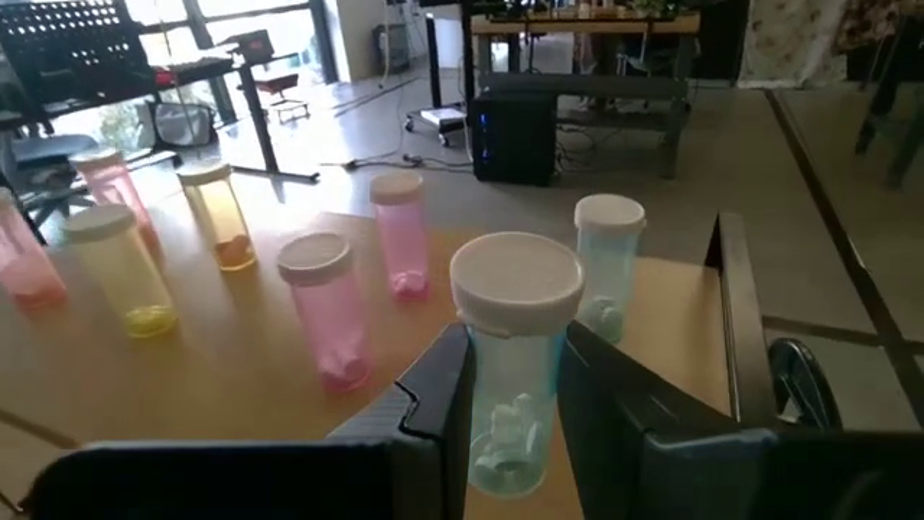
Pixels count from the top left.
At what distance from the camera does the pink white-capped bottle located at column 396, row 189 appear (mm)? 210 millimetres
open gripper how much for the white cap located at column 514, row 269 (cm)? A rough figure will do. 3 centimetres
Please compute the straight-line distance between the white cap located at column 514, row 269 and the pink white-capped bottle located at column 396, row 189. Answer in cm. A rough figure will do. 12 centimetres
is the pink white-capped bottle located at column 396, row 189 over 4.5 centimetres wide Nope
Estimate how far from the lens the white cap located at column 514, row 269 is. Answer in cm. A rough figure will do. 10 centimetres
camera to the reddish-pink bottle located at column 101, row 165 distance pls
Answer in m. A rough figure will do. 0.28 metres
